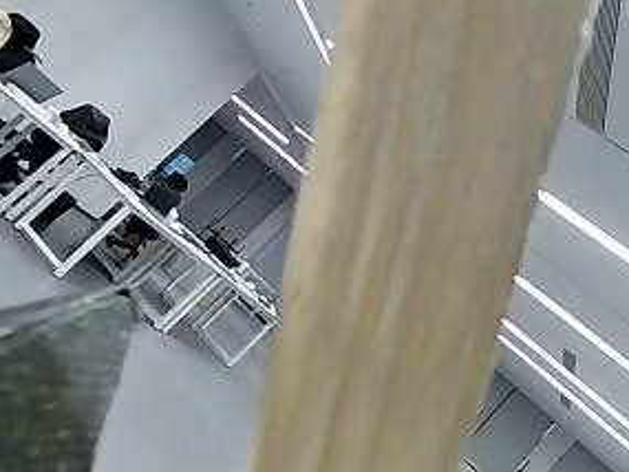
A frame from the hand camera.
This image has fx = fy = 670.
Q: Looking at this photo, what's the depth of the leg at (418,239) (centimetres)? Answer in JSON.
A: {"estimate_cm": 6.7}
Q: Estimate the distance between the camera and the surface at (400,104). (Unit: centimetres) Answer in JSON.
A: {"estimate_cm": 6.5}
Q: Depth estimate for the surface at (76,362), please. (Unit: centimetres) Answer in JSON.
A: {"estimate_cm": 8.7}
